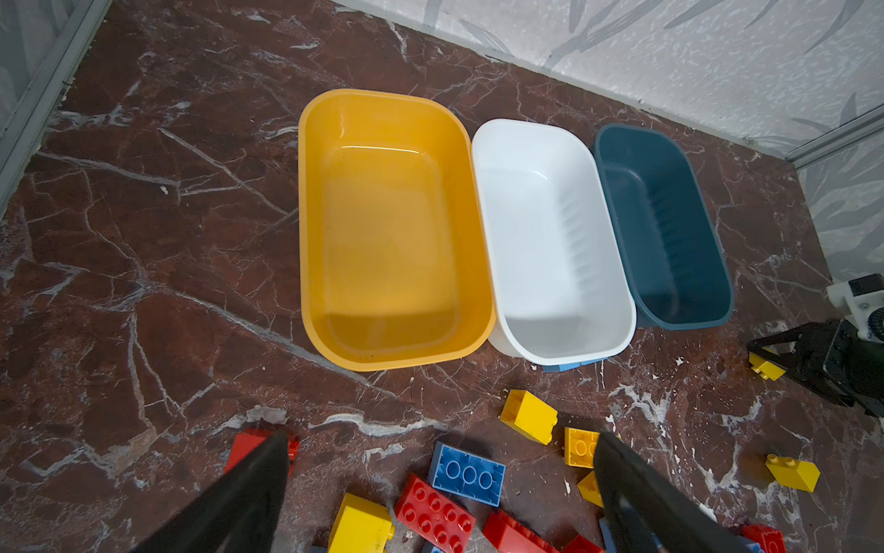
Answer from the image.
To line up with the yellow tub at (397, 300), the gripper should sidestep left.
Horizontal move in the image needed to bring the yellow tub at (397, 300) to the small yellow cube at (581, 440): right.
The gripper backs away from the white tub at (566, 306) by moving to the left.
Toward the small yellow cube at (581, 440), the white tub at (566, 306) must move in the image in this vertical direction: down.
Considering only the image's vertical axis, the way the white tub at (566, 306) lies from the yellow brick at (526, 415) is up.
Relative to the yellow brick at (526, 415), the gripper is on the left.
